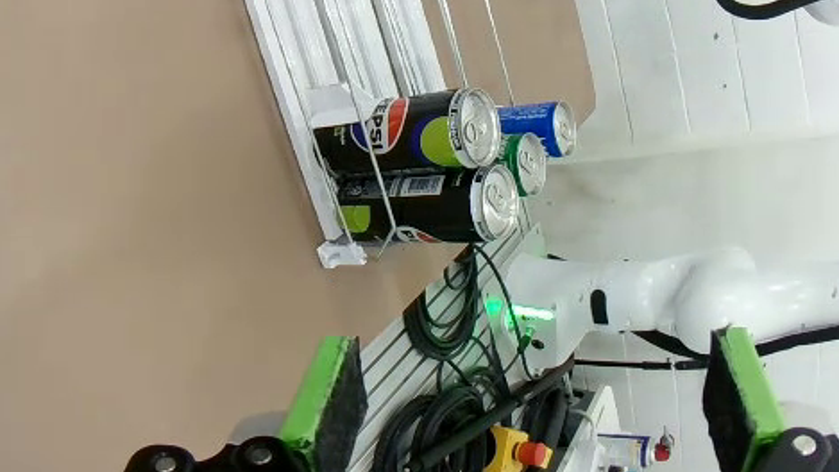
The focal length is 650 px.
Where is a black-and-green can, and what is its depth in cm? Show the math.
Position in the image: (446, 127)
Endpoints: (405, 99), (410, 171)
Apparent size = √((410 − 405)² + (171 − 99)²) = 72 px
Real size ≈ 4.9 cm
Depth = focal length × real size ÷ apparent size = 650 × 4.9 ÷ 72 = 44.2 cm
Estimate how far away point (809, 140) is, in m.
1.726
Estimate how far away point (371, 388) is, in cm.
75.9
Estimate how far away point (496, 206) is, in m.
0.448
